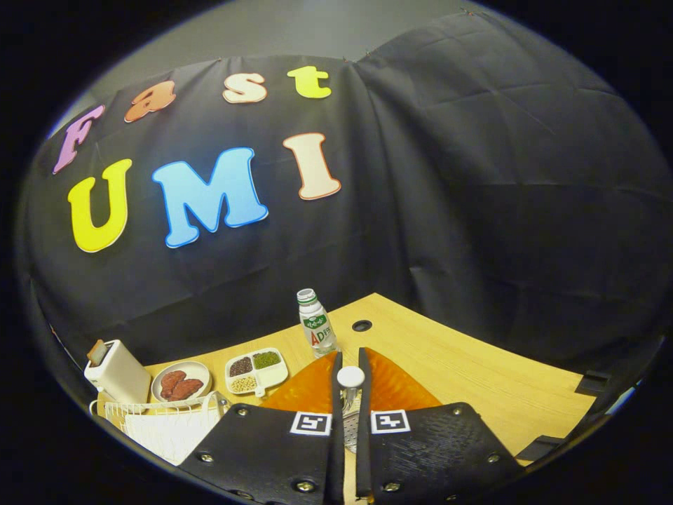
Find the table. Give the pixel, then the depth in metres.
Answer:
(460, 365), 0.337 metres

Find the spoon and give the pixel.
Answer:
(351,403)

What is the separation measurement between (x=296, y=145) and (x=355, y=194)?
325mm

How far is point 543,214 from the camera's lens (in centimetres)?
42.4

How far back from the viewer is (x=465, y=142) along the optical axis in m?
0.57

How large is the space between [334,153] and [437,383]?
0.92 m

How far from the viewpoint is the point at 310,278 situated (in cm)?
82.1

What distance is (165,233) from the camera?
0.57 metres

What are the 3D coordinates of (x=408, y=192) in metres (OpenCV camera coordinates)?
(0.280, -0.276, 0.852)

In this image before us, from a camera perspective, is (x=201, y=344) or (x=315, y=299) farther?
(x=201, y=344)

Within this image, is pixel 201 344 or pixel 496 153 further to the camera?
pixel 201 344

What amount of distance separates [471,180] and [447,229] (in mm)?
231

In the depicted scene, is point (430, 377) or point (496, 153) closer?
point (430, 377)

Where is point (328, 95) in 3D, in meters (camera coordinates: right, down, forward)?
(-0.058, -0.843, 0.833)

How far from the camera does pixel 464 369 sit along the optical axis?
325 mm

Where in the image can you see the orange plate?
(313, 388)

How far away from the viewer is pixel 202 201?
2.074ft

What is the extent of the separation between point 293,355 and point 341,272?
0.45m

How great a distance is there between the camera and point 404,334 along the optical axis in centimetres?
48.7

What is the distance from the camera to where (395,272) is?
0.99 metres

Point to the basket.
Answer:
[166, 421]
